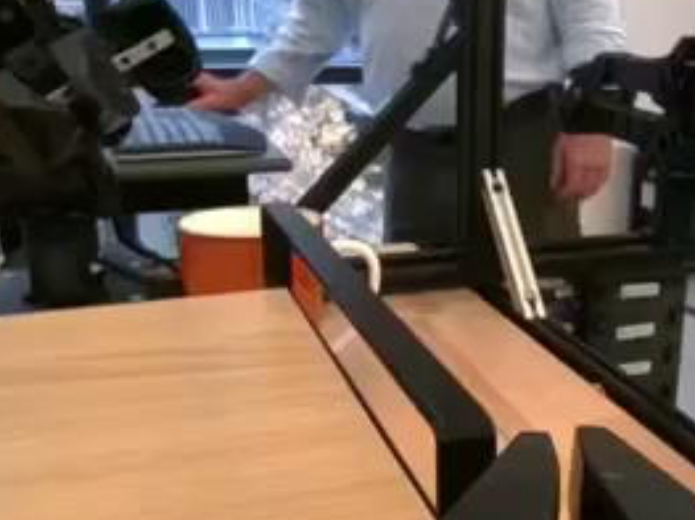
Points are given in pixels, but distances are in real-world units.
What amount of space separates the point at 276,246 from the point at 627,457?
25.8 centimetres

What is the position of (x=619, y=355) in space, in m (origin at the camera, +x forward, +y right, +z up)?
(0.891, 0.294, -0.103)

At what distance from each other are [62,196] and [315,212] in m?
0.21

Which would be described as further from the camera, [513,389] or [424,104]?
[424,104]

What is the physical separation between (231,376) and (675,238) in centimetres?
74.9

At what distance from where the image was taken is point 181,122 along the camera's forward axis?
132.6 centimetres

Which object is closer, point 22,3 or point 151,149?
point 22,3

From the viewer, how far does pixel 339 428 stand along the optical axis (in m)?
0.22

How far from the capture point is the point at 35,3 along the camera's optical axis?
603 mm

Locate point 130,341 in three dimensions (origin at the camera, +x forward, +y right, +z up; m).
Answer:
(0.290, -0.069, -0.027)

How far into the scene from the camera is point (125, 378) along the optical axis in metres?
0.26

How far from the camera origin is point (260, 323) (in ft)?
1.00

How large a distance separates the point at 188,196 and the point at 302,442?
99.2cm

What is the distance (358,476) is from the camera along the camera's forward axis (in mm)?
200

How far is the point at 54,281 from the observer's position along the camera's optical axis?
29.02 inches

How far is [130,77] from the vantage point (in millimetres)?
615

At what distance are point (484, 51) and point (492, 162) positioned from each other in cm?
10.1

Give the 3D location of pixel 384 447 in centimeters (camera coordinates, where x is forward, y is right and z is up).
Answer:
(21.2, 1.0, -4.7)

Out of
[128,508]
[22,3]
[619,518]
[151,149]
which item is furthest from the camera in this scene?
[151,149]

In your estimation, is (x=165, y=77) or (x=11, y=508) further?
(x=165, y=77)

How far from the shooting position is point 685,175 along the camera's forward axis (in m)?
0.88

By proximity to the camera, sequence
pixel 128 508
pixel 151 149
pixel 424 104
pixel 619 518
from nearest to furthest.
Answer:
pixel 619 518, pixel 128 508, pixel 424 104, pixel 151 149

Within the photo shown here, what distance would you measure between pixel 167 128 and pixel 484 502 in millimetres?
1250
